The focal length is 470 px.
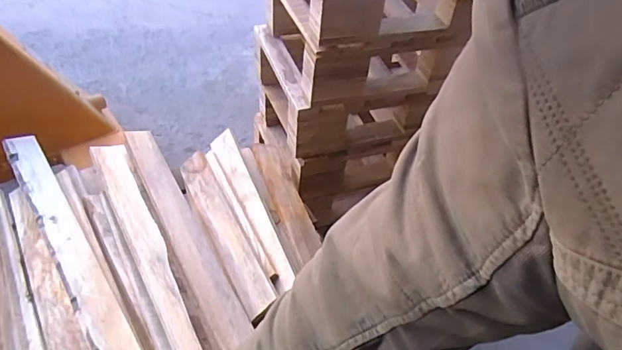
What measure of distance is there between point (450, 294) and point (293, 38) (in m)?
0.98

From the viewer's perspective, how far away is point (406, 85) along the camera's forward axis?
40.00 inches

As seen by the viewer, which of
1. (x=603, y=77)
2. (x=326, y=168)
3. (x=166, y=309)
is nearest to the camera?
(x=603, y=77)

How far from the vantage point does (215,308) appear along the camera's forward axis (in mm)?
774

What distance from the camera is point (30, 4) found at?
1679mm

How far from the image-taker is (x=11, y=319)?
0.75m

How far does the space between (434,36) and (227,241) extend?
0.56 metres

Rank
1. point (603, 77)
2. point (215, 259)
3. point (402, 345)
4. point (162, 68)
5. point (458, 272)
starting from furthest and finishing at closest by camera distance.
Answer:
1. point (162, 68)
2. point (215, 259)
3. point (402, 345)
4. point (458, 272)
5. point (603, 77)

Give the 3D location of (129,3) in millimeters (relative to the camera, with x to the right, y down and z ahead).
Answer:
(-674, -637, 1763)

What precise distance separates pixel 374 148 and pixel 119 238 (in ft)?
1.89

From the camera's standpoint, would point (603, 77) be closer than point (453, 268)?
Yes

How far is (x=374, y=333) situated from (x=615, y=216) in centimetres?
20.8

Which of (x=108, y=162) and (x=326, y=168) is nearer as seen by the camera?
(x=108, y=162)

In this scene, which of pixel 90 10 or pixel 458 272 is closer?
pixel 458 272

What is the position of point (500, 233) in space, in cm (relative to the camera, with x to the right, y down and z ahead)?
(8.7, 2.7, 21.7)

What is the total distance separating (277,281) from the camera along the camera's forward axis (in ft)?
2.77

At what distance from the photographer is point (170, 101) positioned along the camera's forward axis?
1509 millimetres

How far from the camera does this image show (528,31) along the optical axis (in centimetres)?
17.3

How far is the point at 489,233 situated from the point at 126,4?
6.050ft

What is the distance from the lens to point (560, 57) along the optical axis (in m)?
0.17

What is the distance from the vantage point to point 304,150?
1.02m

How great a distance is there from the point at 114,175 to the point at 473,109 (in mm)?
862

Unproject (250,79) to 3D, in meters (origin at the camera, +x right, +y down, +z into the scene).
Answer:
(-0.211, -0.332, 1.654)
